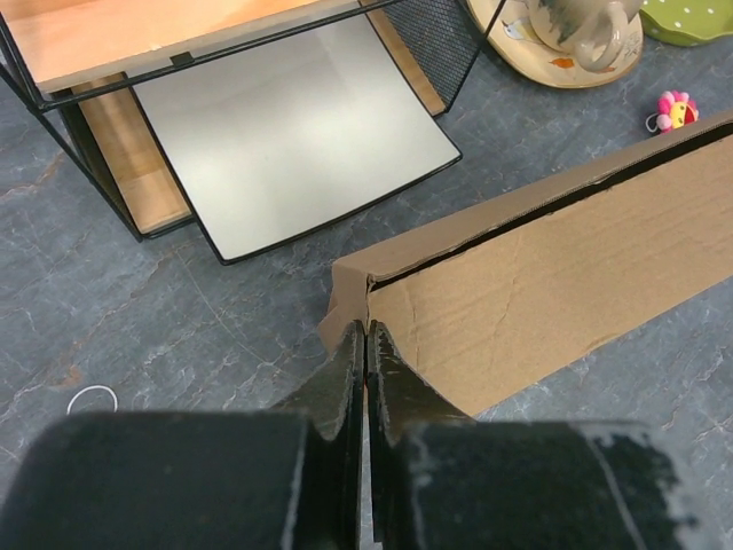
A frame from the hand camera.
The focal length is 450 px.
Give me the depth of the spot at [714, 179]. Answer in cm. I'd estimate 20.0 centimeters.
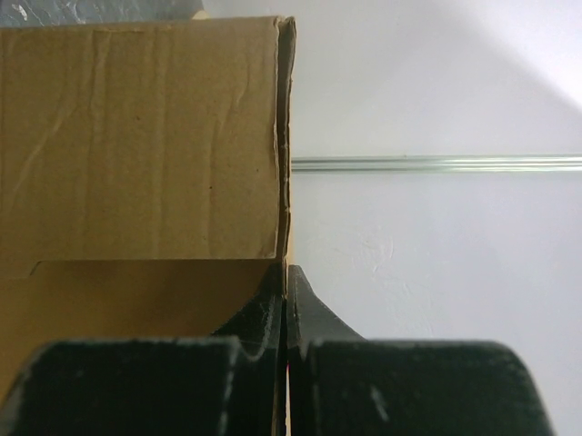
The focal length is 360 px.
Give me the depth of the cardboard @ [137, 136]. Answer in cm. I'd estimate 12.0 centimeters.
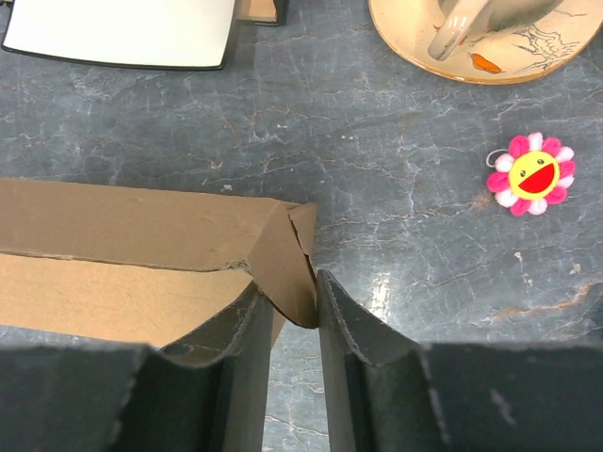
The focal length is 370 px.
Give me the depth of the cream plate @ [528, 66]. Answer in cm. I'd estimate 29.8 centimeters.
